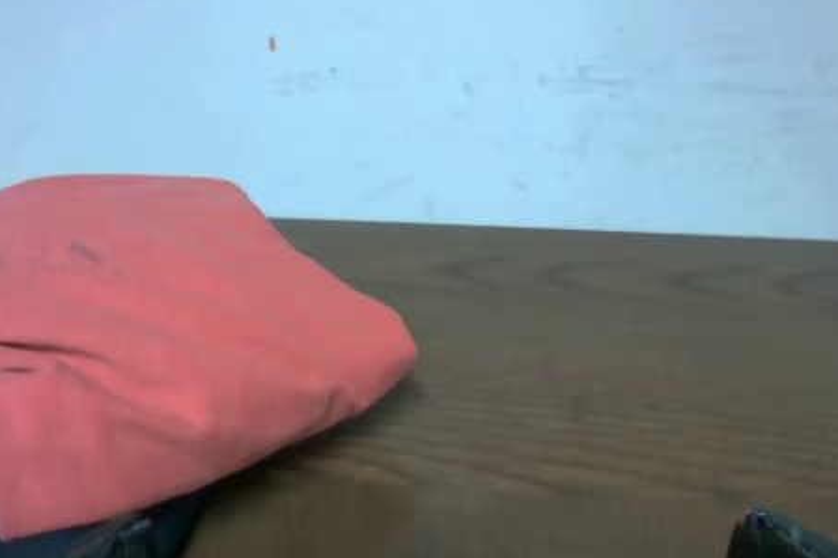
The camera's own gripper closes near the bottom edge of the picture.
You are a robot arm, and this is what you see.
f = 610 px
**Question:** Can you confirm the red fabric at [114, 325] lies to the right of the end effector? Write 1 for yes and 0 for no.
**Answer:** 0

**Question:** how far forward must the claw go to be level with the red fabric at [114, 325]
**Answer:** Around 16.0 centimeters to go.

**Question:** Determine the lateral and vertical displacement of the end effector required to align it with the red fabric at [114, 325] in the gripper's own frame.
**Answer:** The gripper should go 14.2 centimeters to the left and 3.9 centimeters down.

